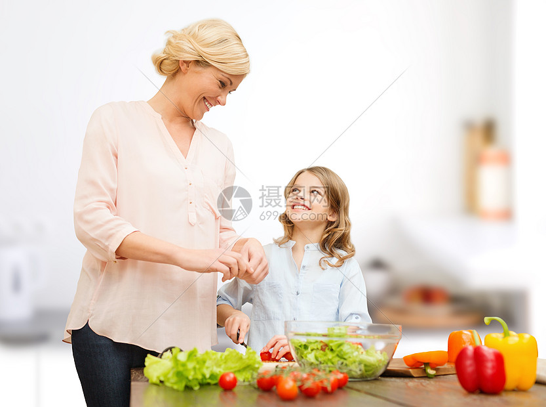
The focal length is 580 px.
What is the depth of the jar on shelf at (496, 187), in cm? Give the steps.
Endpoints: (494, 145), (494, 219)
Physical size ≈ 30.6 cm
Apparent size = 219 - 145 = 74 px
Distance = focal length × physical size / apparent size = 580 × 30.6 / 74 = 239.8 cm
